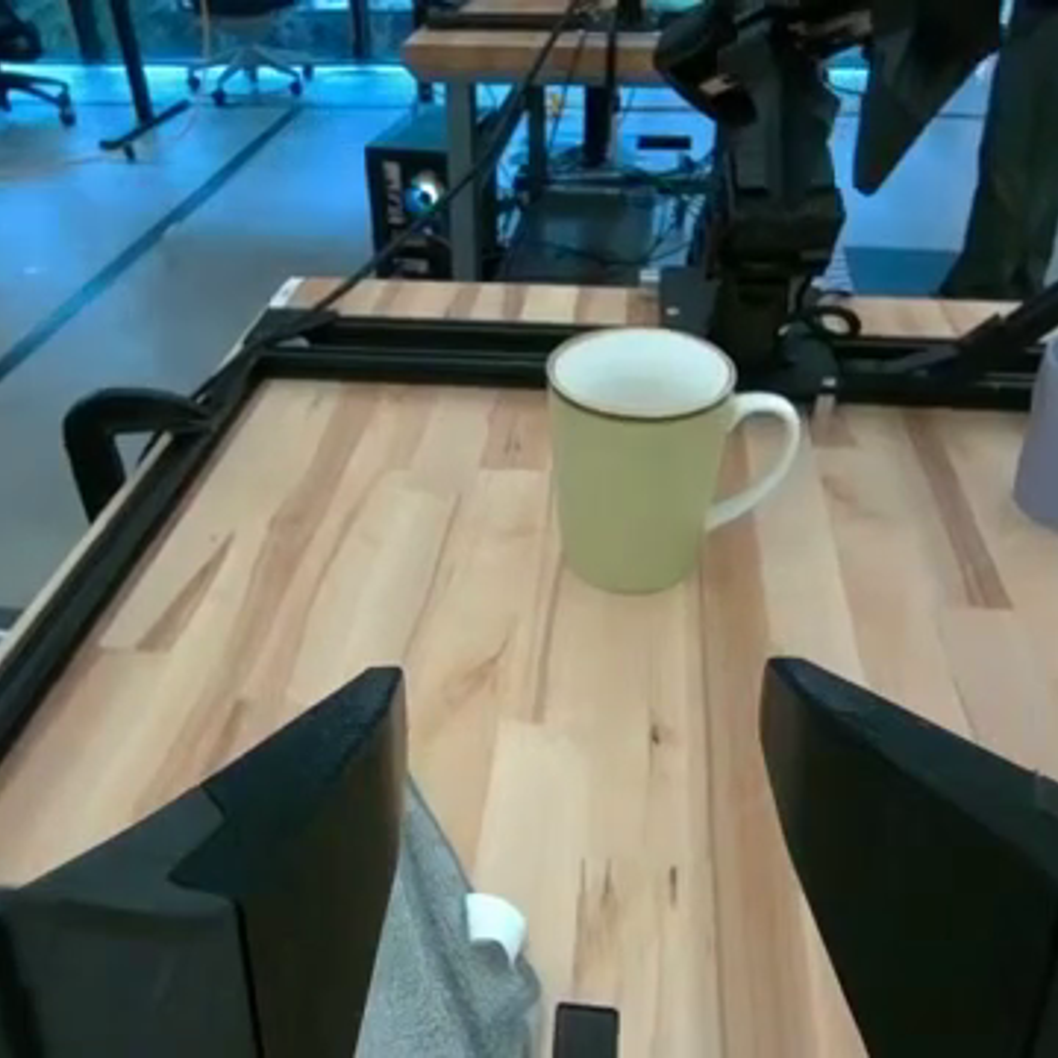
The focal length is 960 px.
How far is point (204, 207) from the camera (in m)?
3.577
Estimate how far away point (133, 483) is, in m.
0.608
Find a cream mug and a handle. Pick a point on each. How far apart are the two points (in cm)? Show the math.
Cream mug: pixel (648, 407), depth ~ 49.0 cm
Handle: pixel (753, 401), depth ~ 49.0 cm
Gap in the image plane ~ 5.5 cm
Depth gap = 49.0 - 49.0 = 0.0 cm
Distance = sqrt(gap in the image plane**2 + depth gap**2) = sqrt(5.5**2 + 0.0**2) = 5.5 cm
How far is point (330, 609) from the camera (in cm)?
52.4
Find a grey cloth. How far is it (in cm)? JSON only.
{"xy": [454, 1000], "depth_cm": 33.7}
